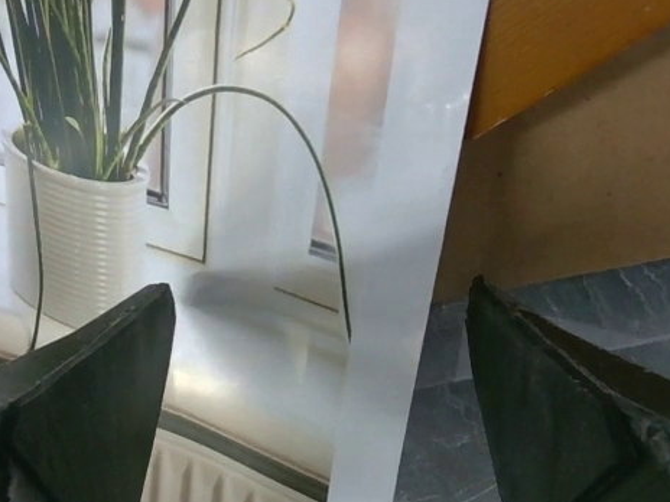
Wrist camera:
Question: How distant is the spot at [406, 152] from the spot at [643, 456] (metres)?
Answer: 0.069

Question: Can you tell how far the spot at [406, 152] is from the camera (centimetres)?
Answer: 12.0

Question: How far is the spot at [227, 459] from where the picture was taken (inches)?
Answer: 6.7

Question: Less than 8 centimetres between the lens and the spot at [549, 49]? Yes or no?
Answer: no

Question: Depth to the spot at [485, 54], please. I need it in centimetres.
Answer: 10.9

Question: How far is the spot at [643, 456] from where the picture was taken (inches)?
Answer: 2.7

